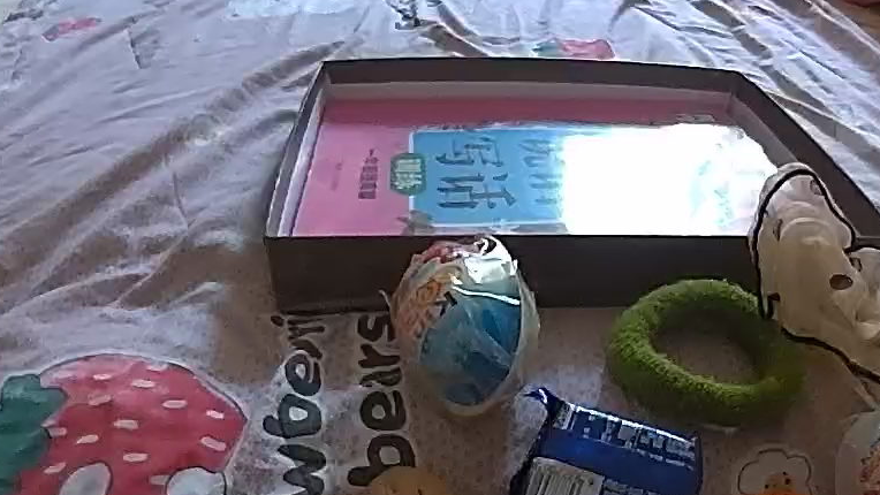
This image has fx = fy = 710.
If I pad the canvas so the white scrunchie ends up centred, which side needs no padding, left or right? left
Looking through the back of a transparency of this image, is the white scrunchie on the left or right of the blue snack packet at pixel x=600, y=481? left
After mirroring the image top-to-bottom, which would appear higher, the blue-white wrapped egg at pixel x=468, y=326 or the blue snack packet at pixel x=600, y=481? the blue snack packet
